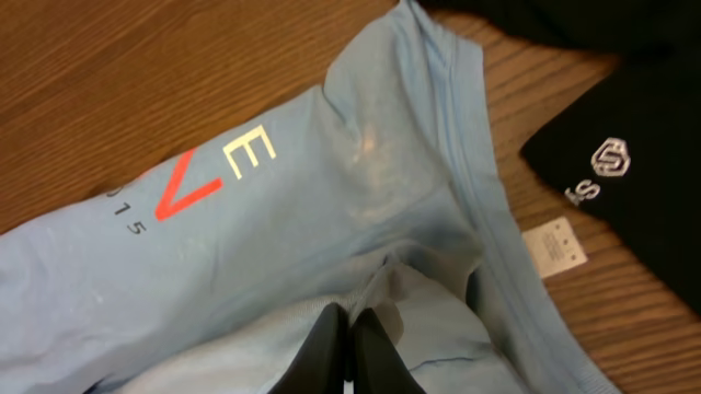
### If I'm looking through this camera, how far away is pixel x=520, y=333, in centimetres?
18.8 cm

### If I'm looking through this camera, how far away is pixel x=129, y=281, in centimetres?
25.5 cm

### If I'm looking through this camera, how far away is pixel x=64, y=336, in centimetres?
26.9 cm

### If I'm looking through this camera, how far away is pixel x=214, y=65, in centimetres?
24.4 cm

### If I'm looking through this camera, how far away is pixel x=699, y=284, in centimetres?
16.3 cm

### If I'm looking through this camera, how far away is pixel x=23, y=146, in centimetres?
28.9 cm

